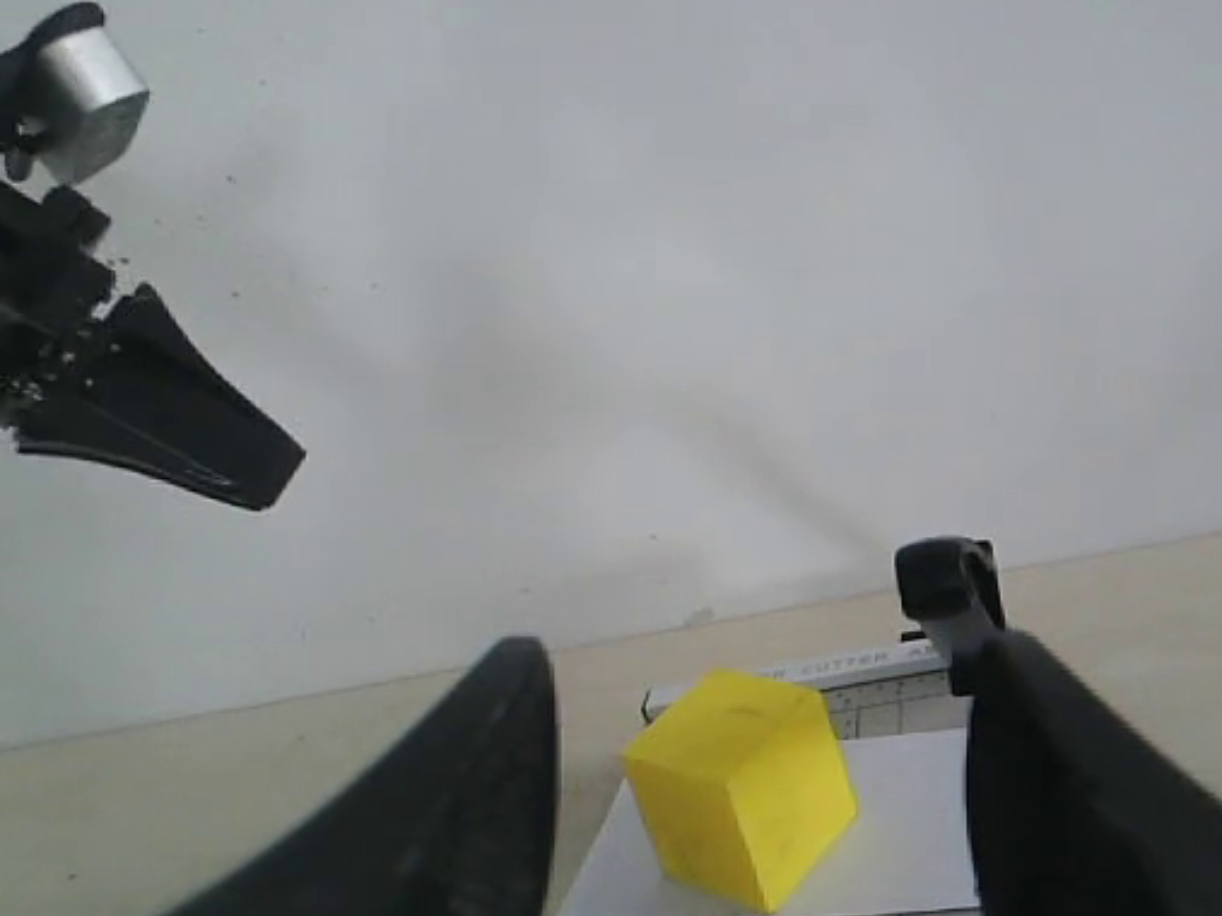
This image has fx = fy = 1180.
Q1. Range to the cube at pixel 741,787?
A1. 44.4cm

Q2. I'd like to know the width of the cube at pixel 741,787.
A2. 8.8cm

